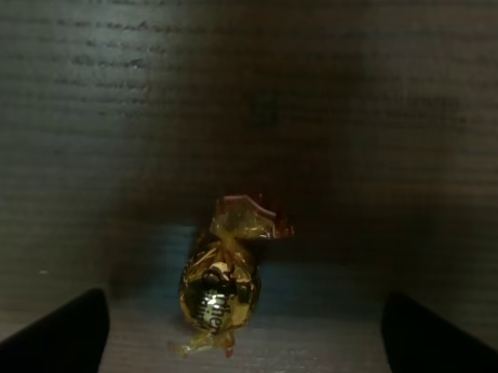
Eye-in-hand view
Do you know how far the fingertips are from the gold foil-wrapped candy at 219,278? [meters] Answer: 0.017 meters
